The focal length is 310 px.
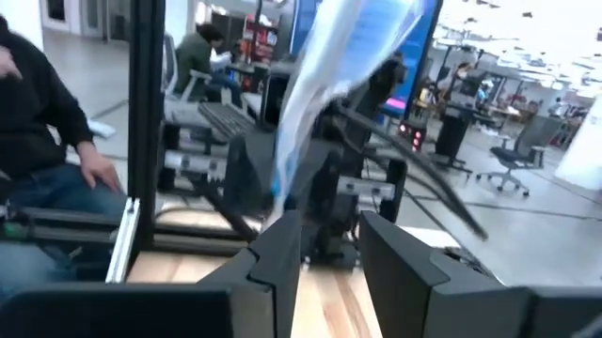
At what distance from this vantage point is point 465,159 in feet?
16.56

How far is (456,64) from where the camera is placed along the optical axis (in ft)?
15.71

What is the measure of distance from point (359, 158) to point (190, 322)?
216 millimetres

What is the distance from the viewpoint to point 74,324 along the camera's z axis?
35 millimetres

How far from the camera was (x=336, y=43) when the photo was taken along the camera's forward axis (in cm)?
8.4

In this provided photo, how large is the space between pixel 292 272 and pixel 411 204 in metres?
3.43

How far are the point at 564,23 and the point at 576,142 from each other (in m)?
1.96

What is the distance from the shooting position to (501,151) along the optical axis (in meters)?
4.38

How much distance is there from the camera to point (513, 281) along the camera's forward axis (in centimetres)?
234.6

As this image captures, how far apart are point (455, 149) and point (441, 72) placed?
130.9 centimetres

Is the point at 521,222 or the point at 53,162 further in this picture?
the point at 521,222

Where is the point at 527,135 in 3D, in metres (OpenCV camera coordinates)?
(3.155, -0.479, 4.210)

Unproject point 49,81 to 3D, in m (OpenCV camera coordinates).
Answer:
(-0.832, -0.294, 0.998)

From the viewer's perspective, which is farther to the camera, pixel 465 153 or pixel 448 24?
pixel 465 153

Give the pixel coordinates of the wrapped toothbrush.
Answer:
(328,84)

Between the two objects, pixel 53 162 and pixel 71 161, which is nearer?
pixel 53 162

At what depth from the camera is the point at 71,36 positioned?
505.6 centimetres

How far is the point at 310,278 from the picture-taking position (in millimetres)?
582
